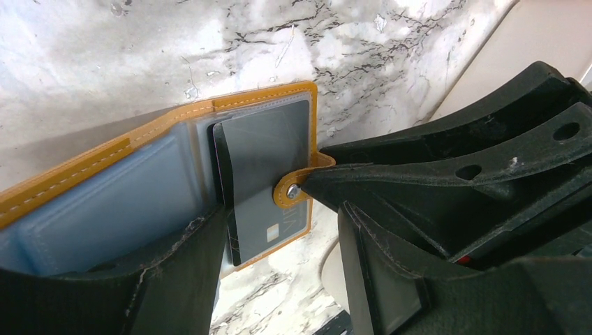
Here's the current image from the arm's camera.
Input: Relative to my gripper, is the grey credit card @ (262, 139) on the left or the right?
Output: left
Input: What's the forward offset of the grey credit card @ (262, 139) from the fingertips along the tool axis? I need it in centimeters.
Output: 2.3
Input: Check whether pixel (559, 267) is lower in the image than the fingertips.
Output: yes
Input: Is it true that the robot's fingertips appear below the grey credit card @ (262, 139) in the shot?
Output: yes
